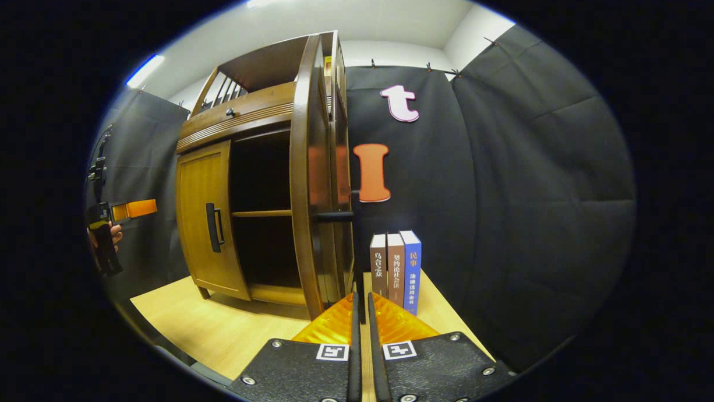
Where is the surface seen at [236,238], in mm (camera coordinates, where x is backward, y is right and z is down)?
(-440, -345, 119)

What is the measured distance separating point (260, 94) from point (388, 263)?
0.639 metres

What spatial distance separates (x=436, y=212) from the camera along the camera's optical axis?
873 millimetres

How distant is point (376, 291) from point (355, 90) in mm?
1113

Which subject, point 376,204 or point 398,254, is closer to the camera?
point 398,254

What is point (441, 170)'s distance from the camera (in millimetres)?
870

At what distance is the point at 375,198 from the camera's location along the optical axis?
0.904m

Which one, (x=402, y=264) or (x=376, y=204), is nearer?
(x=402, y=264)

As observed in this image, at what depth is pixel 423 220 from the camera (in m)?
0.880

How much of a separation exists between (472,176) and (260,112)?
99.0 cm

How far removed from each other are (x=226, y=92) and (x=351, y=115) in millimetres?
717

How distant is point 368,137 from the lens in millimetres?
902

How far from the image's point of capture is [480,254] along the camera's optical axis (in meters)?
0.819

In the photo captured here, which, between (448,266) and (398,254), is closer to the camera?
(398,254)

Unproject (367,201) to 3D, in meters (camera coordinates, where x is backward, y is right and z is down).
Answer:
(-0.905, 0.050, 0.005)

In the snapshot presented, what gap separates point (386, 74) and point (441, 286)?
148.7 cm

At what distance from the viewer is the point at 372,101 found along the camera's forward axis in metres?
0.901

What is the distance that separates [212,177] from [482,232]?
47.09 inches

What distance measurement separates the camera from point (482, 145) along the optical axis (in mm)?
799

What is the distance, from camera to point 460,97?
85.3 centimetres

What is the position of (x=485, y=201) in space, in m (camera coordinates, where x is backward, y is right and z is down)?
(-0.809, 0.679, -0.004)
